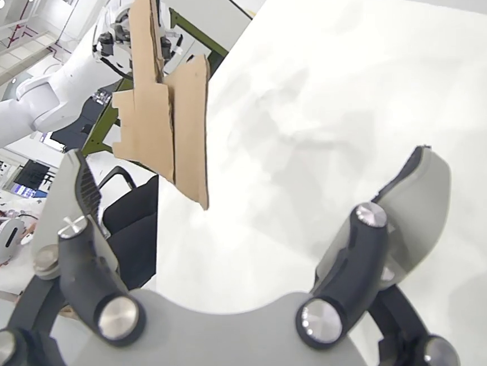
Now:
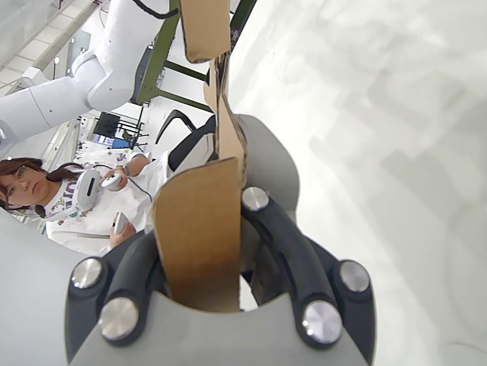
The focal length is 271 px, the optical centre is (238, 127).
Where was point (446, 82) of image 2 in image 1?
[320, 167]
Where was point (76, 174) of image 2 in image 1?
out of view
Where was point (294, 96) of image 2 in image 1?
[228, 166]
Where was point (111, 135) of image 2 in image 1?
[35, 186]
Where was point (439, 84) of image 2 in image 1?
[317, 168]
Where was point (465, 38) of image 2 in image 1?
[331, 141]
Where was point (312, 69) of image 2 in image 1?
[244, 147]
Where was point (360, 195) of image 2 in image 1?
[268, 243]
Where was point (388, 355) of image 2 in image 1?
hidden
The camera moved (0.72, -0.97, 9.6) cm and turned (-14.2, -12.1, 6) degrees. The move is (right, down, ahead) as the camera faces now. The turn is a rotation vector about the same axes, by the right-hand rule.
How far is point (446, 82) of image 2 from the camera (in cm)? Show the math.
In image 1: (320, 167)
Lens distortion: too large to triangulate
Estimated depth ~ 19.2 cm
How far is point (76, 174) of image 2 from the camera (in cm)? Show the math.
In image 1: out of view, so can't triangulate
Estimated depth ~ 99.1 cm
